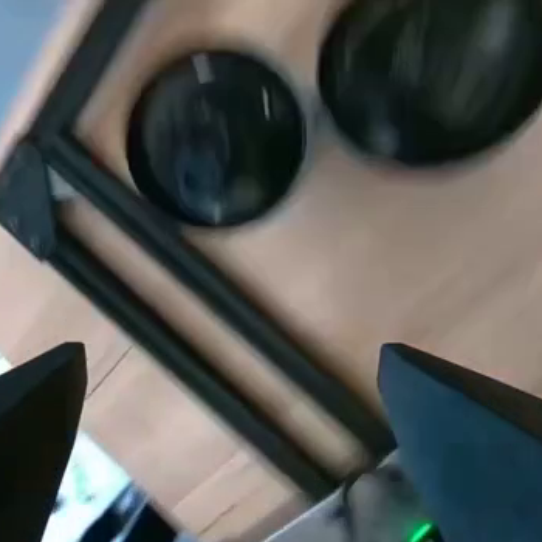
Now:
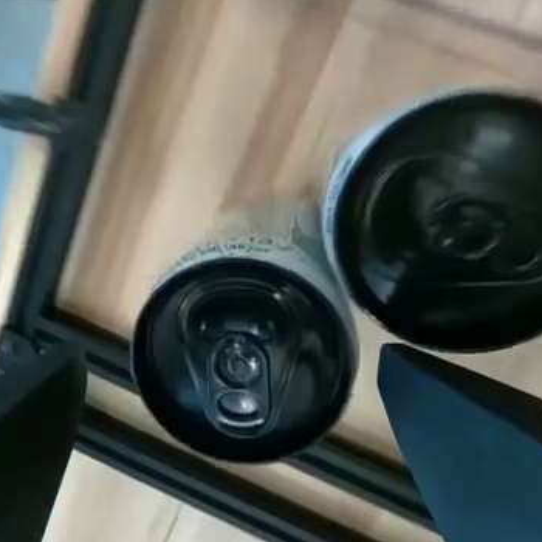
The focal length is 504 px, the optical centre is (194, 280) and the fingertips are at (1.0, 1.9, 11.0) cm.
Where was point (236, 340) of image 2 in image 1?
[221, 119]
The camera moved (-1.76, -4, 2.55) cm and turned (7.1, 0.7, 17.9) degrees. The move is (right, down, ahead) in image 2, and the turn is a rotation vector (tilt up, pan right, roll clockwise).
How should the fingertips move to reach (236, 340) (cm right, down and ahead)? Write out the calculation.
Match in image 1: (221, 119)
Lens distortion: small
Without the rotation = (221, 119) rotated by (-7.1, -0.7, -17.9) degrees = (174, 185)
Parallax in y = 185 - 340 = -155 px
Pixels from centre = 185 - 280 = -95 px
Depth = (focal length · move down - pixels from centre · move ahead) / parallax = (504 · (-4) - (-95) · 2.55) / (-155) = (-2016 - (-242.25)) / (-155) = -1773.75 / (-155) = 11.4 cm
Right of the camera = (x - centre x) · depth / focal length = (236 - 194) · 11.4 / 504 = 1.0 cm
Down from the camera = (y - centre y) · depth / focal length = (340 - 280) · 11.4 / 504 = 1.4 cm
From the fingertips = (right, down, depth) - fingertips = (1.0, 1.4, 11.4) - (1.0, 1.9, 11.0) = (0.0, -0.5, 0.4) cm
Between the fingers? maybe
